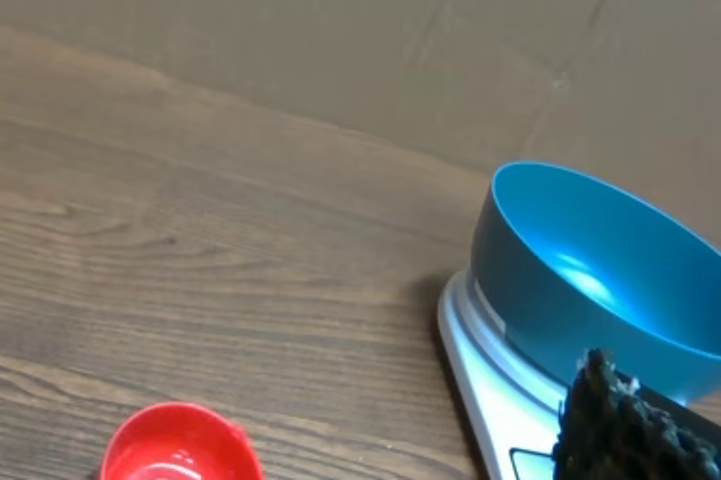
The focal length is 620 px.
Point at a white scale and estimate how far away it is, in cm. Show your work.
Location: (513, 394)
Endpoints: (466, 412), (555, 382)
Span in the image = √((555 - 466)² + (412 - 382)²) = 94 px
Physical span ≈ 5.1 cm
Distance = focal length × physical span / span in the image = 620 × 5.1 / 94 = 33.6 cm
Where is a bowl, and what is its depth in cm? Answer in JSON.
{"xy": [597, 274], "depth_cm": 42.7}
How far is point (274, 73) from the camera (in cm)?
61.0
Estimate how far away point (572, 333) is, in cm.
30.7
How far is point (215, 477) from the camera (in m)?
0.25
